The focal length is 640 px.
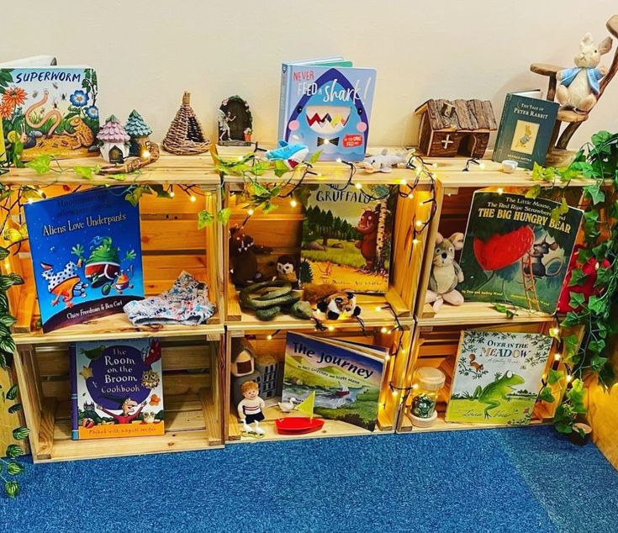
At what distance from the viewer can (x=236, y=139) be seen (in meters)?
1.93

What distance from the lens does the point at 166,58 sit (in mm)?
1868

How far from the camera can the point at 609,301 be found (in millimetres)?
2029

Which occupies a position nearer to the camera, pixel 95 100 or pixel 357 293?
pixel 95 100

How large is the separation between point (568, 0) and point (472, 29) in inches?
12.5

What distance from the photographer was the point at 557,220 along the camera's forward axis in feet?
6.48

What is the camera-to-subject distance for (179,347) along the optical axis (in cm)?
224

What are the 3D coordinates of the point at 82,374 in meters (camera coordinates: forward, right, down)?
(2.01, -0.71, 0.34)

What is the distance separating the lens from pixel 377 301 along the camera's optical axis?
6.83 ft

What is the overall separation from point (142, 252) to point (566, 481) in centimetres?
154

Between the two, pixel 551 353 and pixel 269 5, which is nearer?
pixel 269 5

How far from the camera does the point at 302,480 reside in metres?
1.97

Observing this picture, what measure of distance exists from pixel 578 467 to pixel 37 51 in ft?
6.90

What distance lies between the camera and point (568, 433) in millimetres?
2219

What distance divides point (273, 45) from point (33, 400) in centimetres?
129

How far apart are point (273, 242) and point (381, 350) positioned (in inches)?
19.7

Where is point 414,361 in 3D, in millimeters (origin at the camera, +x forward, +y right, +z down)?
(2100, 346, 312)

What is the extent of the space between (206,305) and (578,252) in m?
1.17

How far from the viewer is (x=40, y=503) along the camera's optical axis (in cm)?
184

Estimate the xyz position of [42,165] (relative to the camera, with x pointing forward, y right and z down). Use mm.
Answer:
(1632, -677, -257)
